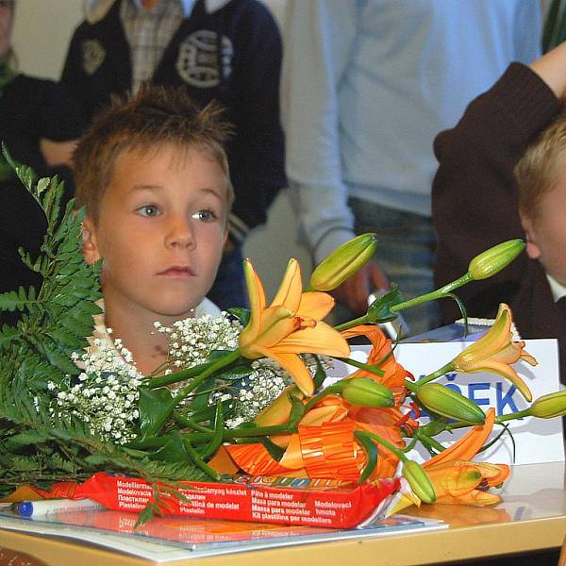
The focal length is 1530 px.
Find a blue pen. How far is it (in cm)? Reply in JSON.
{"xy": [54, 507], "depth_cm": 112.7}
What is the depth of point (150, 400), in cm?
111.2
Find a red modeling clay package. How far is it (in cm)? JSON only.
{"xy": [253, 498], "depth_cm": 106.2}
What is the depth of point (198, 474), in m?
1.107
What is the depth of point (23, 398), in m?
1.099
